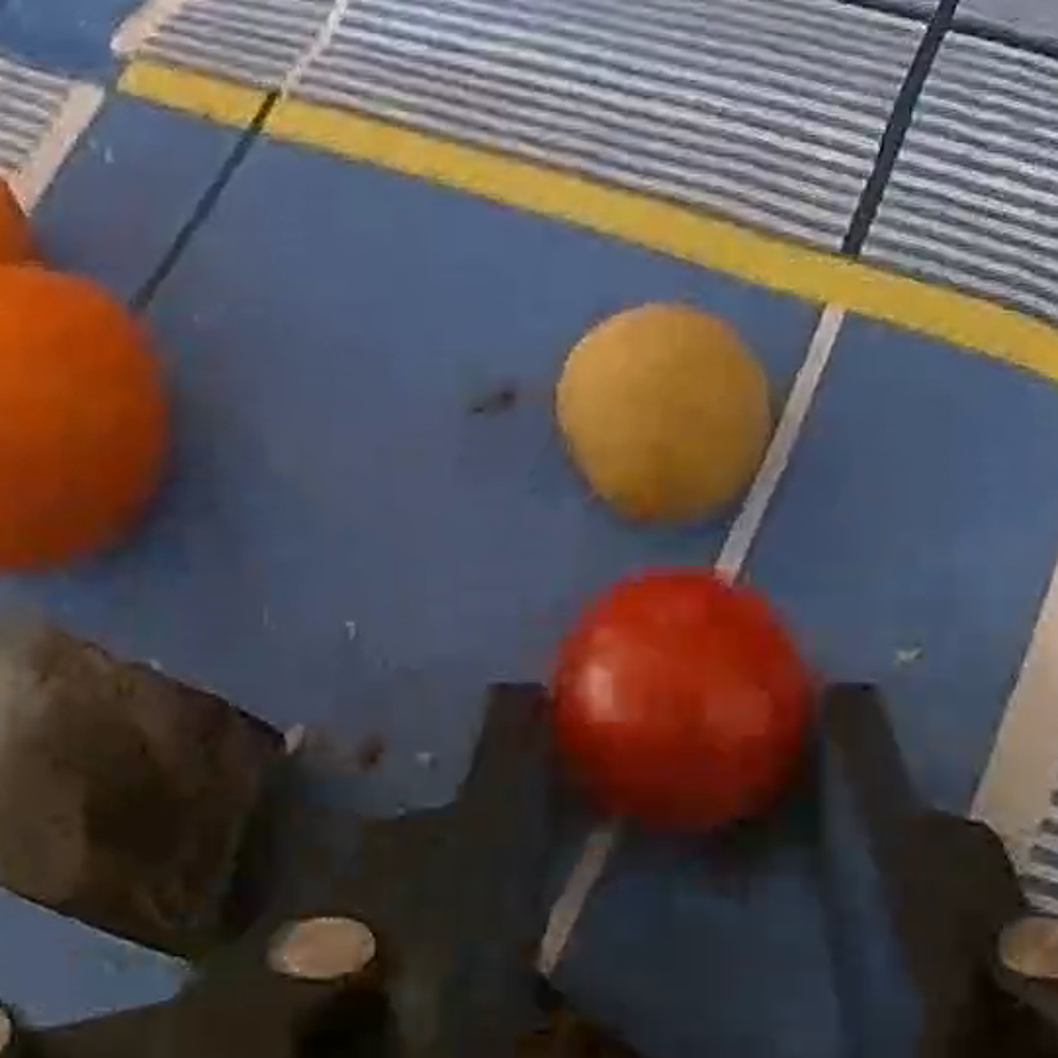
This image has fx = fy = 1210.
- With y measured downward from the top of the image, whose center has the lower y number, the small yellow fruit near <658, 396> or the cherry tomato near <679, 677>?
(A) the small yellow fruit (B) the cherry tomato
- (A) the small yellow fruit
- If a printer prints this photo starting from its bottom edge, which of the cherry tomato near <679, 677> or the small yellow fruit near <658, 396> gets printed first?
(A) the small yellow fruit (B) the cherry tomato
- (B) the cherry tomato
